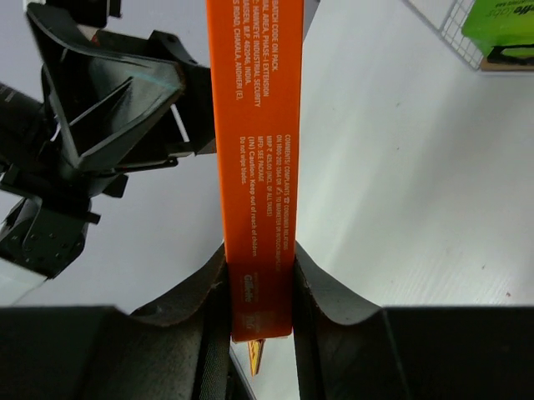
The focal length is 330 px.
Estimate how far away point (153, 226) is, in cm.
74.3
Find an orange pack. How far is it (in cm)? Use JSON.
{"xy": [254, 33], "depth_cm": 8.4}
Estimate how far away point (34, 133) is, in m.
0.241
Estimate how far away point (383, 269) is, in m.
0.385
